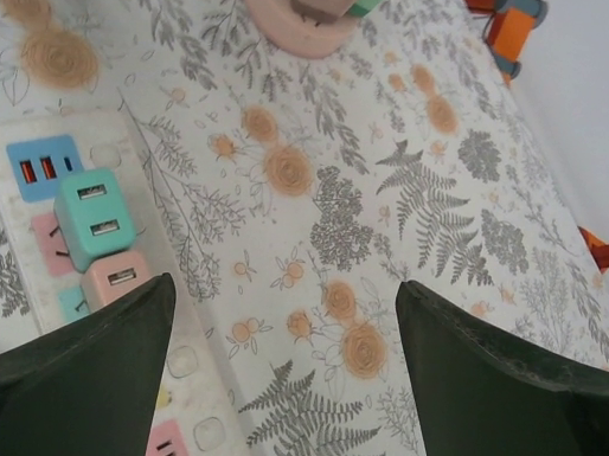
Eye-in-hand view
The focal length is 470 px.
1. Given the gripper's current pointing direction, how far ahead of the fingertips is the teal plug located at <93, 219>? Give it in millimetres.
58 millimetres
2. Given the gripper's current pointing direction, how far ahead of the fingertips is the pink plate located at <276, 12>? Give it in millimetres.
283 millimetres
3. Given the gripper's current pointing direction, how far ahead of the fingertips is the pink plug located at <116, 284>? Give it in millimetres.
34 millimetres
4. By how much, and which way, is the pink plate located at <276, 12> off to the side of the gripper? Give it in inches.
0.4 inches left
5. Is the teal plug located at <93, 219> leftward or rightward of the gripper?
Left
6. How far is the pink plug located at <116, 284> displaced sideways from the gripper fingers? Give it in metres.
0.077 metres left
